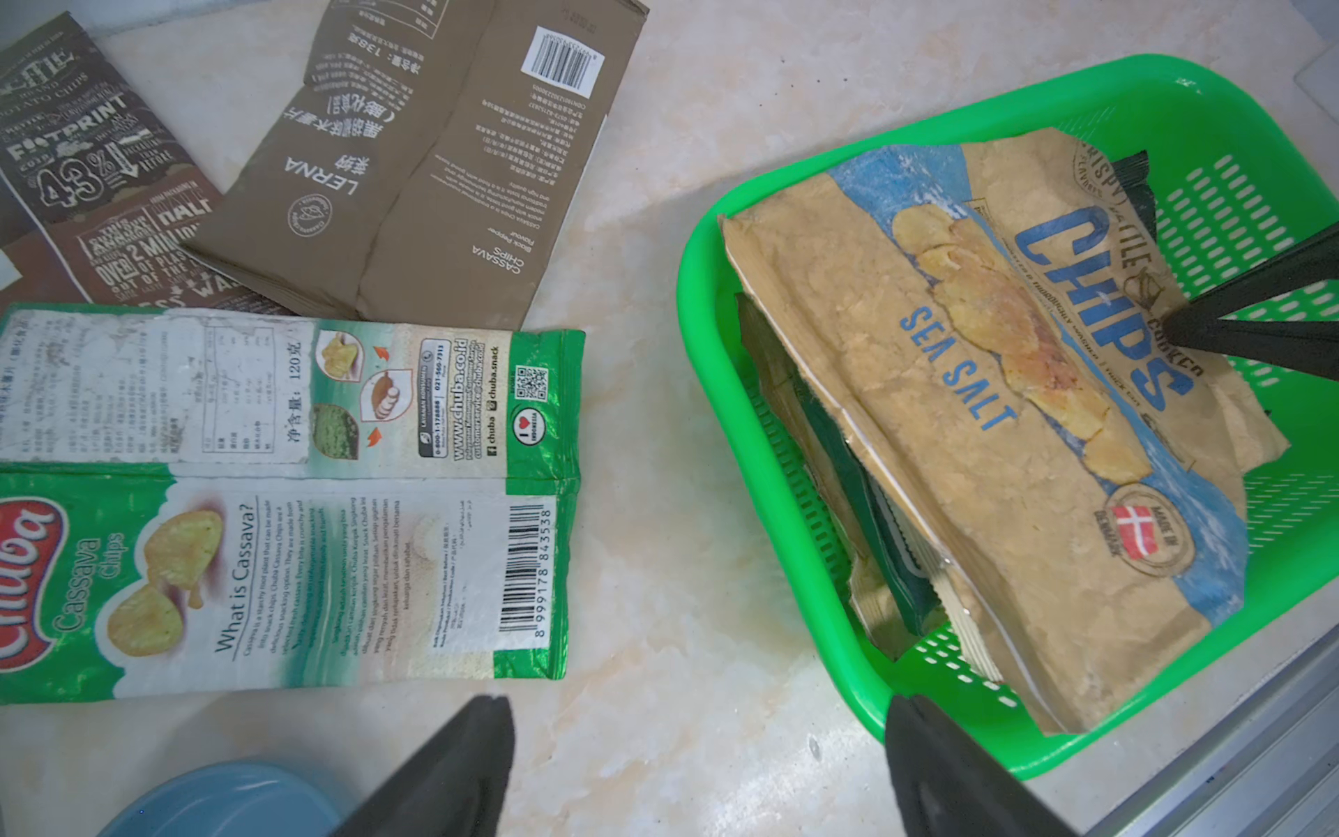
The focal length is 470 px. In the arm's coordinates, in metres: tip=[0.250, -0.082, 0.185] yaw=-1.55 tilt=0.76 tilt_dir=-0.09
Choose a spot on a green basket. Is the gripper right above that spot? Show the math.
Green basket: pixel (1234, 196)
Spot straight below the gripper: (652, 628)
Gap right in the picture ≈ 0.343 m
Gap up in the picture ≈ 0.231 m
Picture right, in the arm's axes = (cos(yaw), sin(yaw)) = (cos(-1.55), sin(-1.55)) = (0.021, -1.000)
Picture up, in the arm's axes = (-sin(yaw), cos(yaw)) = (1.000, 0.021)
Move = gap right · picture right + gap up · picture up = 0.343 · (0.021, -1.000) + 0.231 · (1.000, 0.021) = (0.238, -0.338) m
Goal = tip + move = (0.250, -0.082) + (0.238, -0.338) = (0.488, -0.420) m
Length of the move = √(0.238² + (-0.338)²) = 0.413 m
Lined up (within 0.02 m)? 0.413 ≥ 0.02, so no
